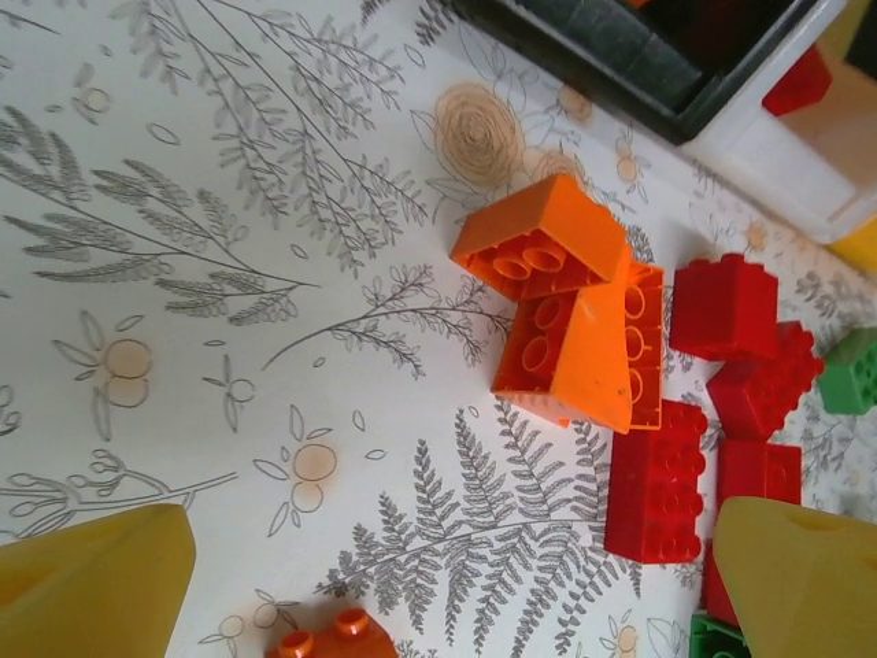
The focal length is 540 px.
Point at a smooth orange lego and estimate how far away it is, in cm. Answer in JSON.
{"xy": [543, 240], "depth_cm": 16.1}
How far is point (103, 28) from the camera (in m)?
0.139
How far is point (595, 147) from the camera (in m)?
0.231
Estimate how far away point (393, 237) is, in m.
0.178
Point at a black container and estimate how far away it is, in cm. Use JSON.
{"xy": [665, 65], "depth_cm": 19.3}
